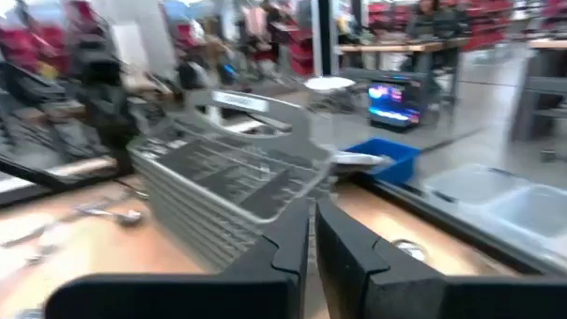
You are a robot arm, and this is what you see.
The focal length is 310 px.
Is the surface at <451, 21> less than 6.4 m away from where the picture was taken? Yes.
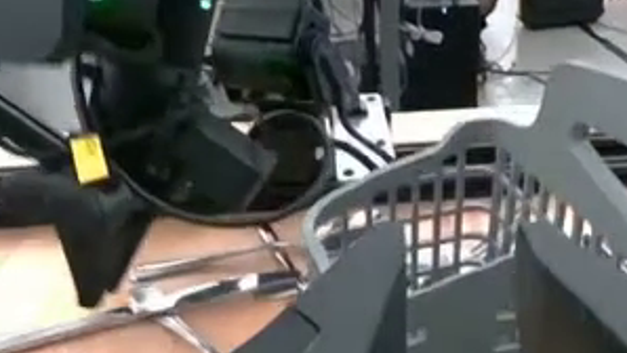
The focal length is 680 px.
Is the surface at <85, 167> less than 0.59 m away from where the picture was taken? Yes.
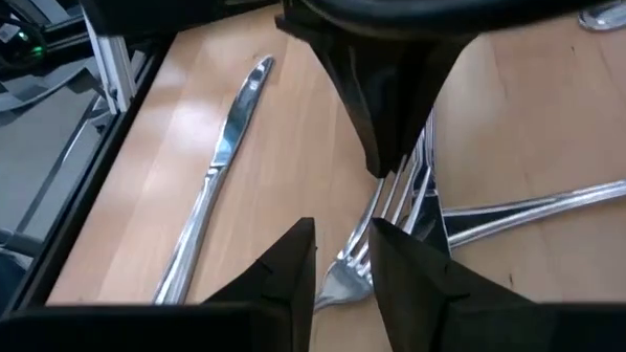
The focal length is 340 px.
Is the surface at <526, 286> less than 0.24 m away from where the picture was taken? Yes.
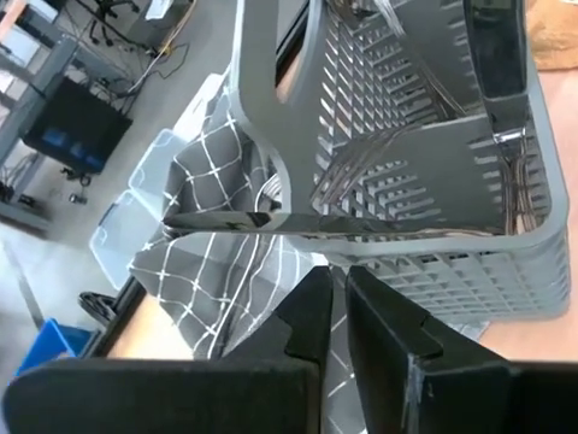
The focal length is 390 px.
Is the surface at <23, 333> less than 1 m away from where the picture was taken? No.
